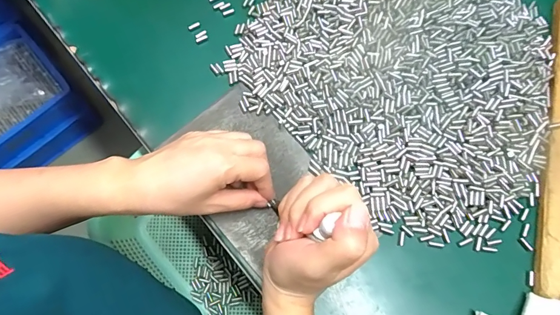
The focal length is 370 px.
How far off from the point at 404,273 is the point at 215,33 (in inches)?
12.36

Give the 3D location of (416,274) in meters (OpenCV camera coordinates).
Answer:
(0.120, 0.103, 0.326)

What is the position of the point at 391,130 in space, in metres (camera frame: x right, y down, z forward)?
(0.108, -0.026, 0.363)

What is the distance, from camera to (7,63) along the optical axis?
1.041 m

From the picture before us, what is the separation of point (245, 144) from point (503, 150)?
243mm

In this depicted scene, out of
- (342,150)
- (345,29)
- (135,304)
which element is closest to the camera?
(135,304)

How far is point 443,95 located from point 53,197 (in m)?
0.366

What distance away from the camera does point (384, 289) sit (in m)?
0.323

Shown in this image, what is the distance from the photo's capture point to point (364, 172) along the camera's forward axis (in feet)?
1.158

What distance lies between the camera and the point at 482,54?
0.379m

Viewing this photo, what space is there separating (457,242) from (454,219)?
0.020m

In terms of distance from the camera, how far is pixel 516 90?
1.200ft

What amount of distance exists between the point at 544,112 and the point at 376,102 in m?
0.160

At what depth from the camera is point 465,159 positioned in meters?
0.355

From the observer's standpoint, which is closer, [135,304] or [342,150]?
[135,304]

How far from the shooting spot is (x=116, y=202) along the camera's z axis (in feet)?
0.946

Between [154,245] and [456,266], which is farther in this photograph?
[154,245]

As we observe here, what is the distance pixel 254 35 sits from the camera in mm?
405

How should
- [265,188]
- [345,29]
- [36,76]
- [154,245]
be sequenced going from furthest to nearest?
[36,76] > [154,245] > [345,29] > [265,188]

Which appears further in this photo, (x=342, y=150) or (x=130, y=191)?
(x=342, y=150)

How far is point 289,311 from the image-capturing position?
263 mm

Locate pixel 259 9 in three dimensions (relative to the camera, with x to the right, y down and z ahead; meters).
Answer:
(-0.023, -0.163, 0.421)

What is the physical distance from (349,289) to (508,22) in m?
0.319
